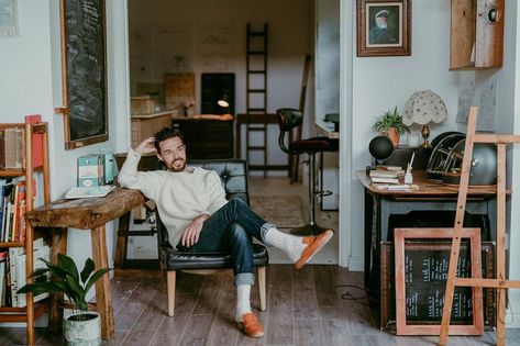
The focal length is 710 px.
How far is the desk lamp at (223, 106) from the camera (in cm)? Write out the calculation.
Endpoints: (221, 96), (228, 114)
Physical size ~ 26.7 cm
Size in pixels = sqrt((228 - 221)**2 + (114 - 96)**2) = 19 px
Distance = focal length * physical size / size in pixels = 710 * 26.7 / 19 = 997.7 cm
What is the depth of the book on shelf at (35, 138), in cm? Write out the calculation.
Endpoints: (32, 114), (40, 166)
Physical size ~ 27.5 cm
Size in pixels = sqrt((40 - 32)**2 + (166 - 114)**2) = 53 px
Distance = focal length * physical size / size in pixels = 710 * 27.5 / 53 = 368.4 cm
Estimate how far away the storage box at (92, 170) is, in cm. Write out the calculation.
Endpoints: (90, 154), (90, 186)
Physical size ~ 19.1 cm
Size in pixels = 186 - 154 = 32 px
Distance = focal length * physical size / size in pixels = 710 * 19.1 / 32 = 423.8 cm
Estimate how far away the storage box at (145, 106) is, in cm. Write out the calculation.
Endpoints: (130, 105), (156, 105)
Physical size ~ 27.6 cm
Size in pixels = 156 - 130 = 26 px
Distance = focal length * physical size / size in pixels = 710 * 27.6 / 26 = 753.7 cm
